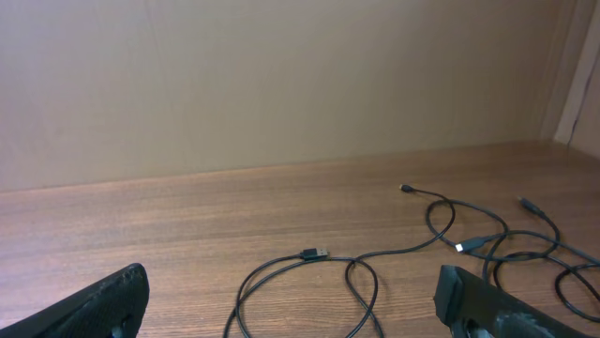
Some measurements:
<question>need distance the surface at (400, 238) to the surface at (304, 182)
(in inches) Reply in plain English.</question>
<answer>The surface at (304, 182) lies at a distance from the surface at (400, 238) of about 8.3 in.</answer>
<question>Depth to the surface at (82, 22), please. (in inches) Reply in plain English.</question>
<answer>Measured from the camera, the surface at (82, 22) is 19.9 in away.</answer>
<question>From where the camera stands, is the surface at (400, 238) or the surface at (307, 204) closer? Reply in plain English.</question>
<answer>Checking the surface at (400, 238) against the surface at (307, 204), the one with less depth is the surface at (400, 238).</answer>
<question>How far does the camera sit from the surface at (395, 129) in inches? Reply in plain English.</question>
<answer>Along the camera's viewing axis, the surface at (395, 129) is 24.1 in out.</answer>
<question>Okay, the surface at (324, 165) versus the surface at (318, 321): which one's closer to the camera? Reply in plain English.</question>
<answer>The surface at (324, 165) and the surface at (318, 321) differ in depth, and the closer of them is the surface at (318, 321).</answer>
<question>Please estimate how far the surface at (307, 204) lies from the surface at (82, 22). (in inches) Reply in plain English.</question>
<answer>The surface at (307, 204) and the surface at (82, 22) are 19.0 in apart.</answer>
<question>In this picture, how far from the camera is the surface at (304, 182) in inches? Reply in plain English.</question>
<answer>The surface at (304, 182) is at a depth of 21.7 in.</answer>
